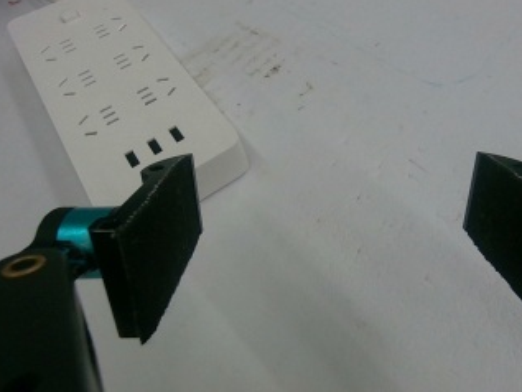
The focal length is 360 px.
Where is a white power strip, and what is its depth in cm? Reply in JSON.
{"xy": [135, 116], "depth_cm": 21.5}
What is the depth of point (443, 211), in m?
0.205
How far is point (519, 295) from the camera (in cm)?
8.7
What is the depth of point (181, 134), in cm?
20.6
